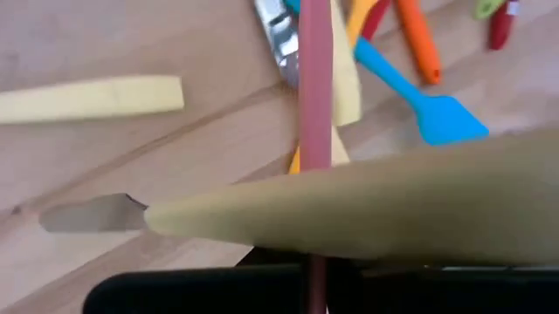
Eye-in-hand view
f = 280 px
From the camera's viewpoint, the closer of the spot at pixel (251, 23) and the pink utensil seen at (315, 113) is the pink utensil seen at (315, 113).
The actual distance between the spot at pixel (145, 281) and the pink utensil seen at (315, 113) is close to 52 mm.
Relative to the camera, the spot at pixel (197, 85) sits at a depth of 161 mm.
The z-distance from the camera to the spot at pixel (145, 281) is 36 mm.
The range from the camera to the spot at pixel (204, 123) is 167 mm.
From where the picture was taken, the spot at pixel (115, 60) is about 144 mm away.
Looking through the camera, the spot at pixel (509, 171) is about 40 mm away.
